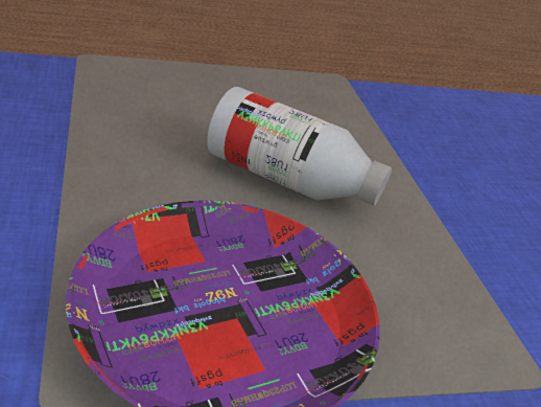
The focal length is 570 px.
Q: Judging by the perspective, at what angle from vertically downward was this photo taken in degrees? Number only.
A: 55
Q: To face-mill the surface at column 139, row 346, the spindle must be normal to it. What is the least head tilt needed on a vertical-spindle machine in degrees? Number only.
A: 0
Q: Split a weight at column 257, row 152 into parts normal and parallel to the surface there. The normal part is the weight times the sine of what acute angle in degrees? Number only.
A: 6
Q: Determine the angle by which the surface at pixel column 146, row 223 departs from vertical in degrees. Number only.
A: 49
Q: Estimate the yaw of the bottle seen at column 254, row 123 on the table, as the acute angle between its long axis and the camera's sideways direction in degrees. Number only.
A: 27
